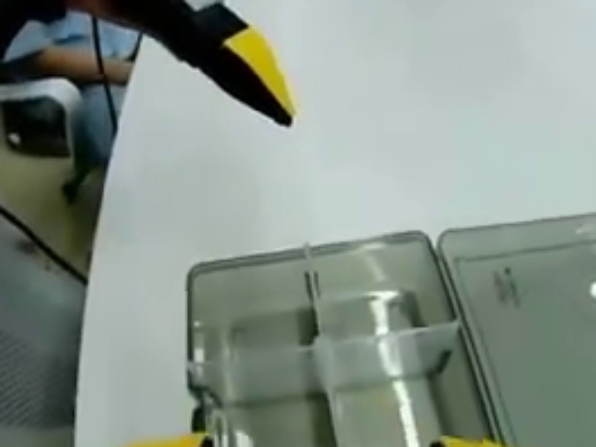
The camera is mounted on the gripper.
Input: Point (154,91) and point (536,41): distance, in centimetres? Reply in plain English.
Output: Straight-line distance, point (154,91) to point (536,41): 37.0 cm.
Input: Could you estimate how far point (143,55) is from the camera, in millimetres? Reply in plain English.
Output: Point (143,55) has a depth from the camera of 455 mm.
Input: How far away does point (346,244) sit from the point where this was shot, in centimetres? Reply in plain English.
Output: Looking through the camera, point (346,244) is about 22.0 cm away.
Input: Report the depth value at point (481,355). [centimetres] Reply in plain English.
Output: Along the camera's viewing axis, point (481,355) is 18.9 cm out.
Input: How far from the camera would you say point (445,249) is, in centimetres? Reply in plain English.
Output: From the lens, point (445,249) is about 22.2 cm away.
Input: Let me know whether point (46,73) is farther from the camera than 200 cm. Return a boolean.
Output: False
